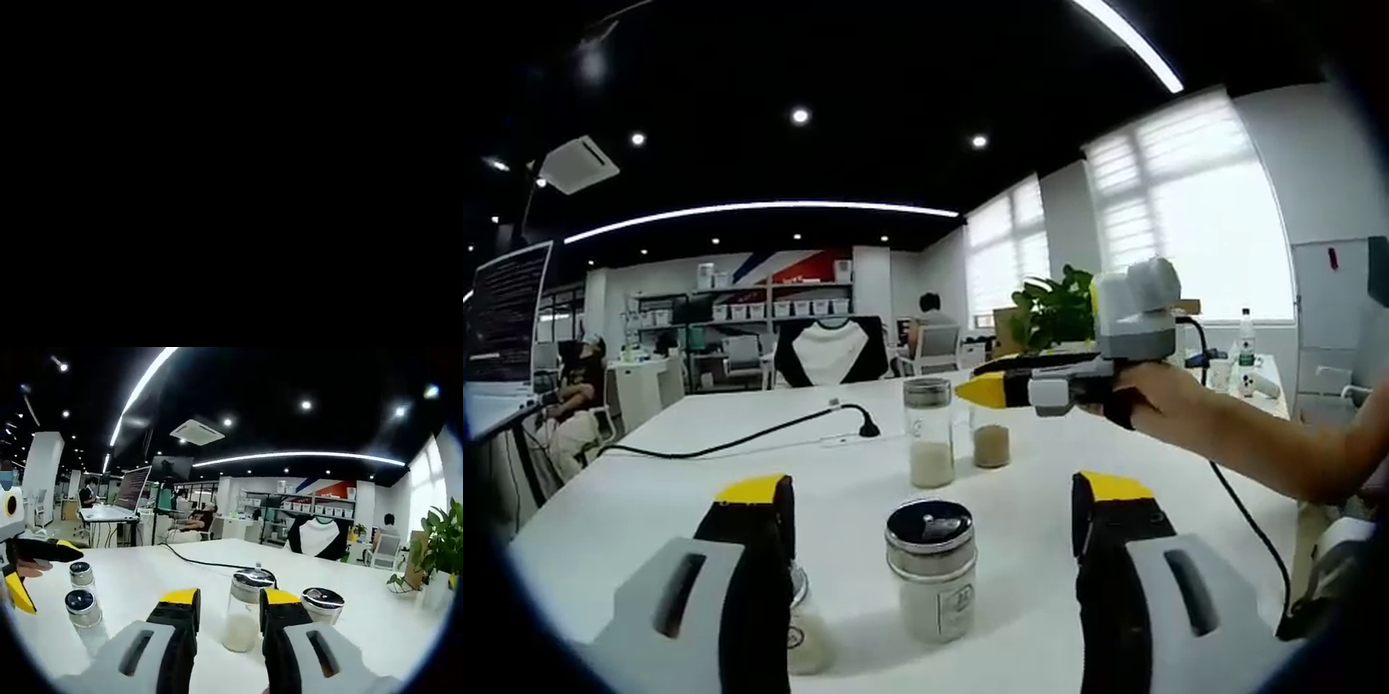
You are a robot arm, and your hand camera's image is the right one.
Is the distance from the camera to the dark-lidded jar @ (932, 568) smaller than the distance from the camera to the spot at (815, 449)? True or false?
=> True
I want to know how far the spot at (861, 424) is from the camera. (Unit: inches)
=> 22.6 in
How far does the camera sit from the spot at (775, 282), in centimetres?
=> 446.0 cm
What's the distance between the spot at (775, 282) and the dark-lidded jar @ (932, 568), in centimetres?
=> 522.6 cm
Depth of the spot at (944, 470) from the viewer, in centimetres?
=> 32.7 cm
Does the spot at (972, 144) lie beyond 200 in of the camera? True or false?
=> False
